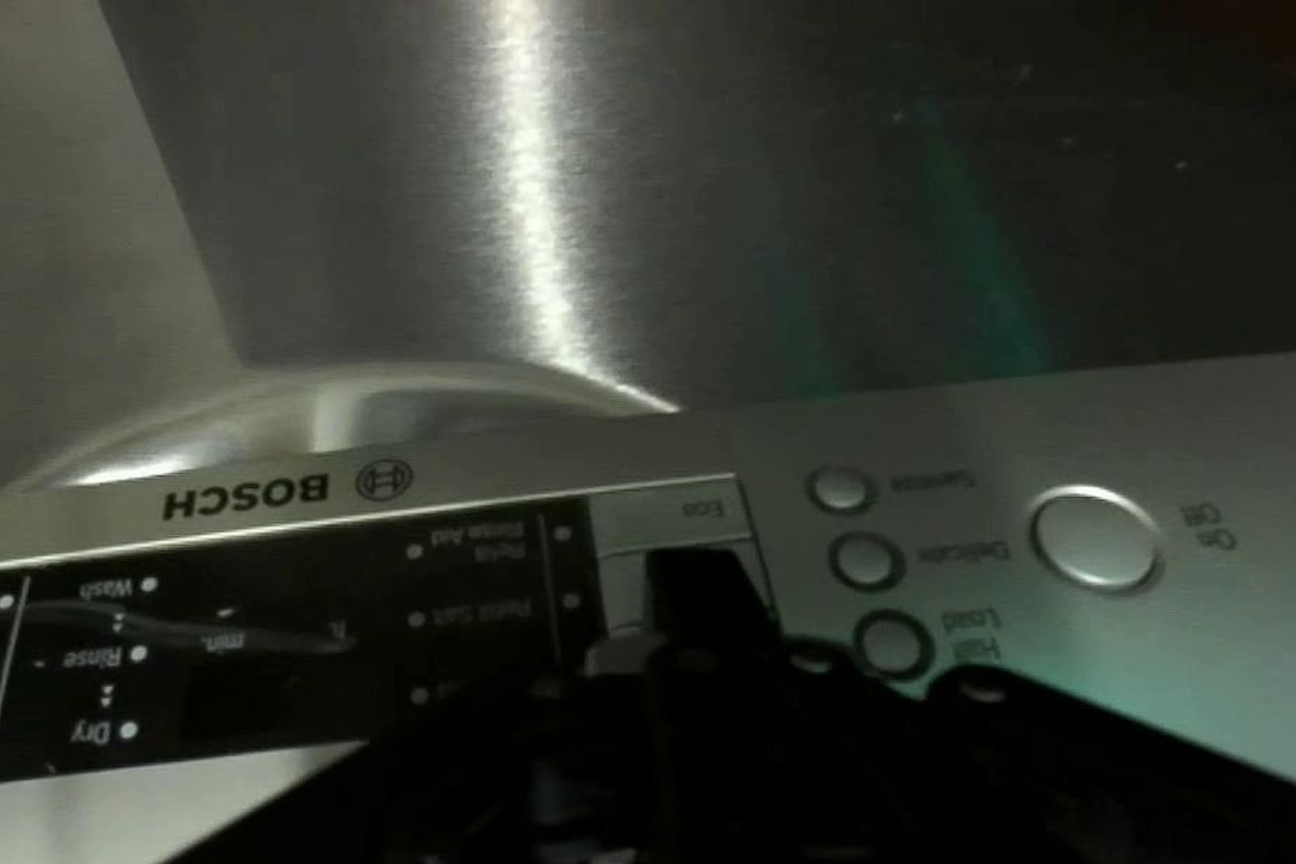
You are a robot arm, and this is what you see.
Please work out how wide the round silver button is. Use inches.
0.9 inches
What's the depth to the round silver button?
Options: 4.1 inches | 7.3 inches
7.3 inches
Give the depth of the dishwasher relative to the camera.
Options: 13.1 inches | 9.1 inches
13.1 inches
